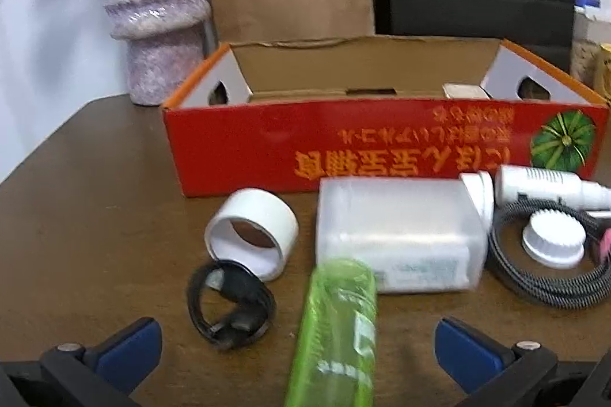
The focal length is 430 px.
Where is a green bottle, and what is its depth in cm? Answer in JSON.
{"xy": [329, 398], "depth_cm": 13.9}
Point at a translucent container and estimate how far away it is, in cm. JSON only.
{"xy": [418, 232], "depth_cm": 20.1}
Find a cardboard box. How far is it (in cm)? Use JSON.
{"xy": [277, 117], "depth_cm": 27.3}
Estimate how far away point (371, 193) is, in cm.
22.7
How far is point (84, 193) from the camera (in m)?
0.34
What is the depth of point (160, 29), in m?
0.45
